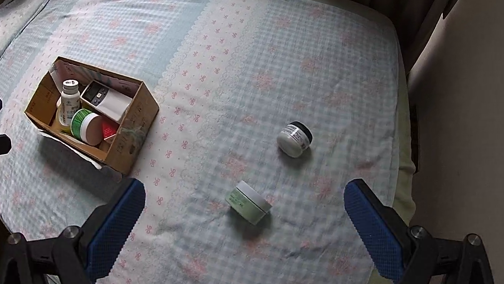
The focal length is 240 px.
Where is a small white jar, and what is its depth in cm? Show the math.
Position in the image: (295, 138)
Endpoints: (283, 150), (306, 127)
Apparent span = √((306 − 283)² + (150 − 127)²) = 33 px
Actual span ≈ 5.9 cm
Distance = focal length × actual span / apparent span = 240 × 5.9 / 33 = 42.9 cm
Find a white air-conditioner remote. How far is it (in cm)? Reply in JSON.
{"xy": [104, 99], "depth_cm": 44.0}
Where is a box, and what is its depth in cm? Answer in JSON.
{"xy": [119, 155], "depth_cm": 38.5}
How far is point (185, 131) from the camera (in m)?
0.47
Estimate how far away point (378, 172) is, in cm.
40.4
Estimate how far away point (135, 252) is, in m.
0.35
